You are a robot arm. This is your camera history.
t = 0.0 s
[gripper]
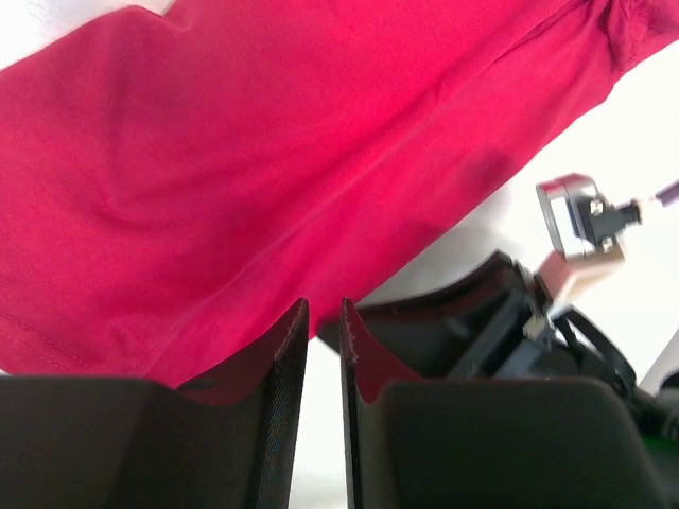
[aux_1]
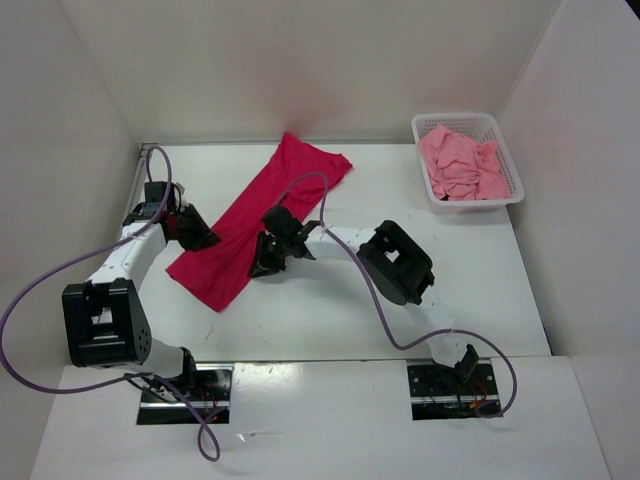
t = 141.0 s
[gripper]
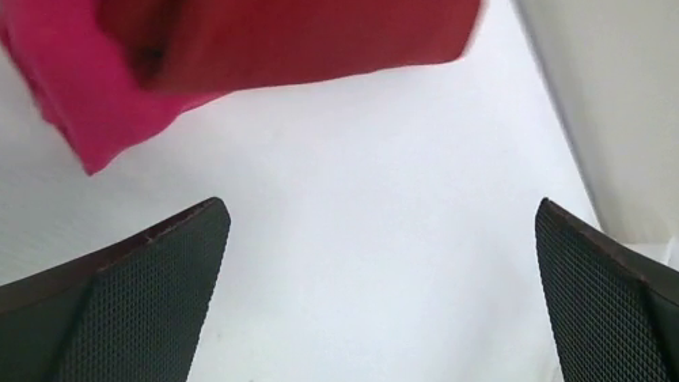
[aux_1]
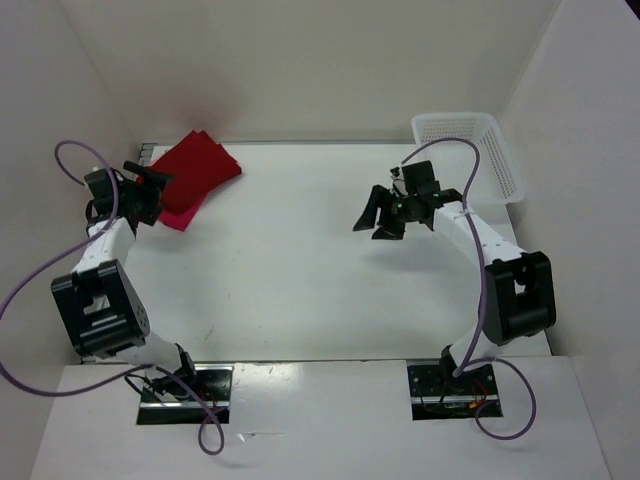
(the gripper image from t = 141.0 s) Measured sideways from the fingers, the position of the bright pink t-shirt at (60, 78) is 12.3 centimetres to the left.
